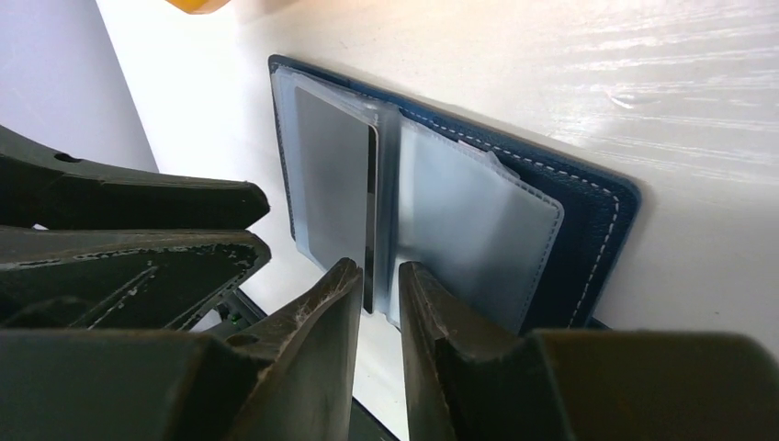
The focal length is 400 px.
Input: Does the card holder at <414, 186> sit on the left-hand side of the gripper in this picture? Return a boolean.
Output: False
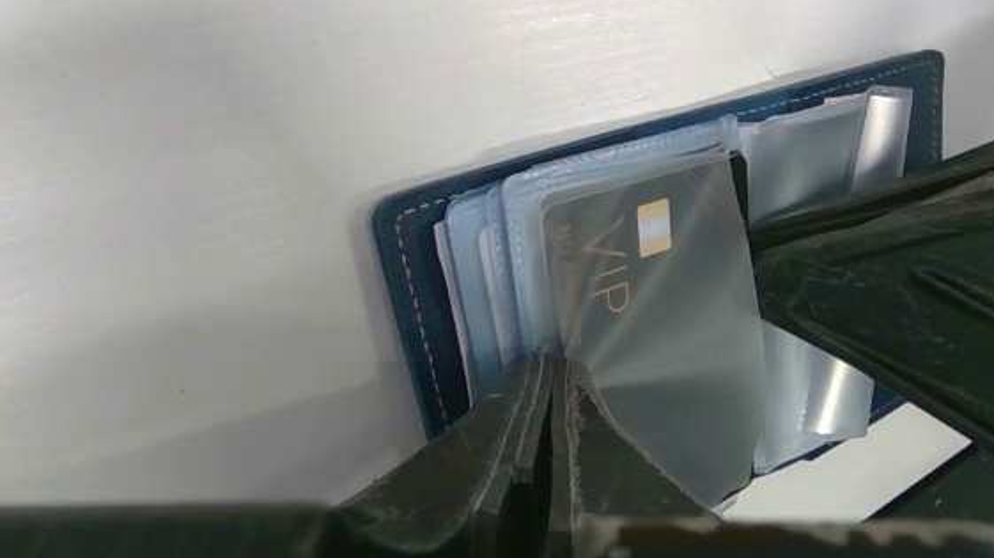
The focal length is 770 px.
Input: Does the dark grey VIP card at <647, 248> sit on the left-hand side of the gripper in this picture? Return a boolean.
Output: False
